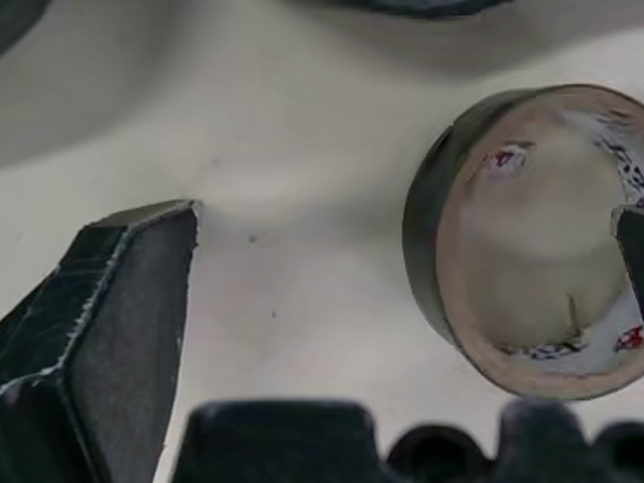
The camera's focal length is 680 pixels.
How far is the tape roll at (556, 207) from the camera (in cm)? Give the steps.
True size ≈ 5.1 cm
Opposite edges: (495, 381), (599, 86)
Size in pixels = √((599 - 495)² + (381 - 86)²) = 313 px
Depth = focal length × true size / size in pixels = 680 × 5.1 / 313 = 11.1 cm
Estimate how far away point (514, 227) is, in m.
0.119
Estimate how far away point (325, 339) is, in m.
0.113
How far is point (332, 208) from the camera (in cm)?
11.2
